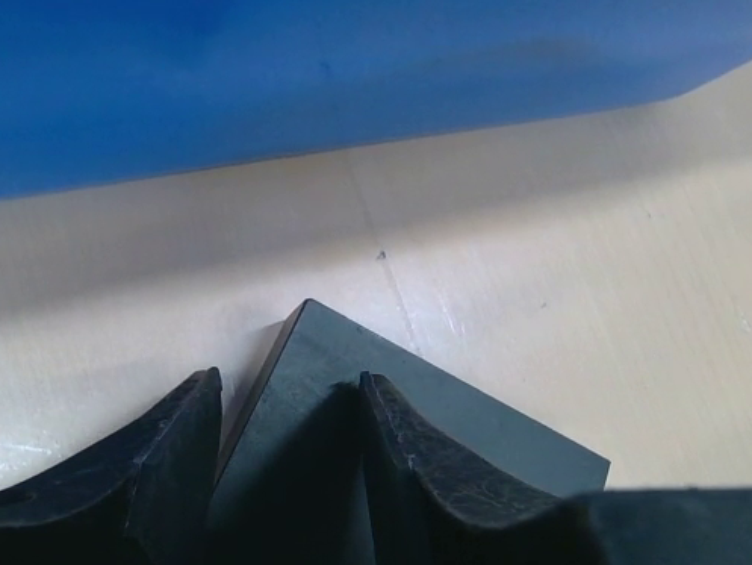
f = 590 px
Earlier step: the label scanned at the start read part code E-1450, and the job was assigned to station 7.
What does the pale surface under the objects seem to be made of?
It seems to be made of wood or a wood-look laminate.
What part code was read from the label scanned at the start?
The part code read from the label was E-1450.
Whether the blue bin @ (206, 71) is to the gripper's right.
Nope
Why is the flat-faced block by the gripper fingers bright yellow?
The block isn't bright yellow; it is a dark grey-green.
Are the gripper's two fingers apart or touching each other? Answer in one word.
Apart
